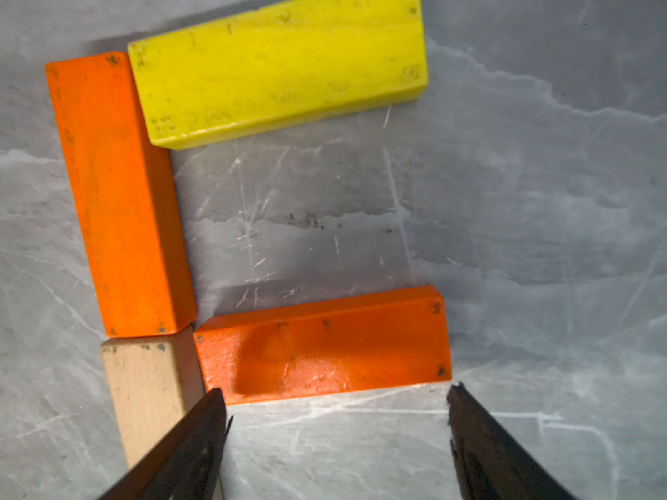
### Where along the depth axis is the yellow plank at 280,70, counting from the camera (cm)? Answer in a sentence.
It's about 8.5 cm away.

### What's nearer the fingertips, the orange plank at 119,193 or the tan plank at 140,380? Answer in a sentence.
That would be the tan plank.

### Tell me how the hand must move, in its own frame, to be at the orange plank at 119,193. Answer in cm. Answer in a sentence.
You'd move 7.6 cm left, 5.9 cm up and 3.0 cm forward.

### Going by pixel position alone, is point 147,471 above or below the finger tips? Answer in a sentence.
In the picture, point 147,471 is below the finger tips.

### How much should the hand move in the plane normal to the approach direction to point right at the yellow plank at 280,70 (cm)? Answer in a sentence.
The sideways and vertical offset from the gripper's axis to the yellow plank at 280,70 is 1.8 cm left and 9.4 cm up.

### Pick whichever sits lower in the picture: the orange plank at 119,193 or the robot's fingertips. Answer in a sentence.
The robot's fingertips are lower in the picture.

